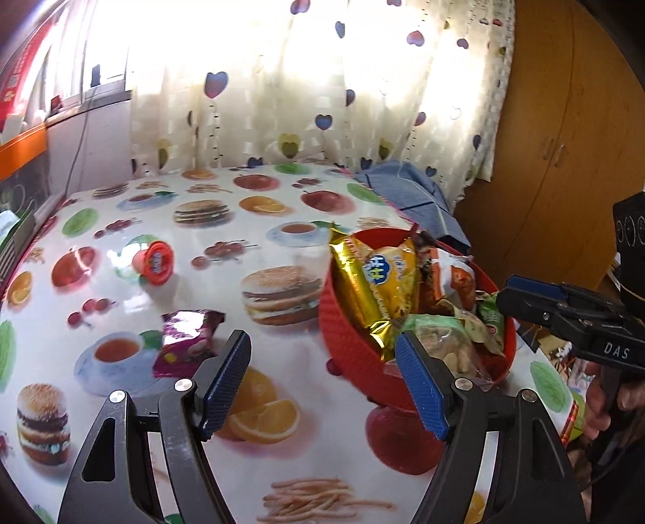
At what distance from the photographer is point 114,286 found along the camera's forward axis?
0.211 m

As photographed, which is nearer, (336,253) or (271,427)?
(271,427)

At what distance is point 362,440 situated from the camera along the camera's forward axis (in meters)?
0.156

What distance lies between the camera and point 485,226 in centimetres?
85.9

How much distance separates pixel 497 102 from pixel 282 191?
90.8 centimetres

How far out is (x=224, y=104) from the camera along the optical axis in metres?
0.429

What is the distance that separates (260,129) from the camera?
0.531 metres

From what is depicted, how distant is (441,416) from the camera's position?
0.064 metres

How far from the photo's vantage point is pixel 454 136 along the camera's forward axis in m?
0.705

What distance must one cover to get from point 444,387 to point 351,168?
767 mm

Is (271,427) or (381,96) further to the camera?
(381,96)

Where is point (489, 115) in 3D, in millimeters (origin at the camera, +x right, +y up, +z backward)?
(642, 593, -638)

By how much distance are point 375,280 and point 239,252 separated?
6.81 inches

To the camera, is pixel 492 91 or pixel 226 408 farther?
pixel 492 91

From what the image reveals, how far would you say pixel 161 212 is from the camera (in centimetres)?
33.8

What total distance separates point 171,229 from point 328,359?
27.9 centimetres

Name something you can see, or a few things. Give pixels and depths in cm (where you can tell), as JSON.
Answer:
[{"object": "red jelly cup", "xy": [155, 262], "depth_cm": 21.8}, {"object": "red bowl", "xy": [355, 350], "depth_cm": 17.1}, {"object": "magenta snack packet", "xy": [188, 336], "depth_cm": 15.9}, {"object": "wooden wardrobe", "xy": [564, 161]}]

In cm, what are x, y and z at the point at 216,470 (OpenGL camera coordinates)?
(-7.2, -13.7, -11.7)
